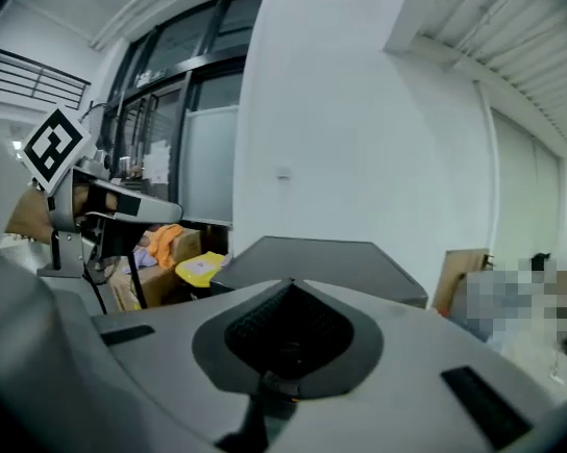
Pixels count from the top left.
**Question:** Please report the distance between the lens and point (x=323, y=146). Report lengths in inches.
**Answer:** I'd estimate 37.8 inches.

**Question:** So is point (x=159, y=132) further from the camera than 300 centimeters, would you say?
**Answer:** no

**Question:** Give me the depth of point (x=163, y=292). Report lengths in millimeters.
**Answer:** 1016 millimeters.

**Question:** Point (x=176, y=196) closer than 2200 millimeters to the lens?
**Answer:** yes

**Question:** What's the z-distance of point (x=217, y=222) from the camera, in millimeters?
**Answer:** Maybe 1561 millimeters.

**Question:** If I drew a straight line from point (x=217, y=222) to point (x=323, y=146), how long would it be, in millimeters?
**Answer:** roughly 1229 millimeters

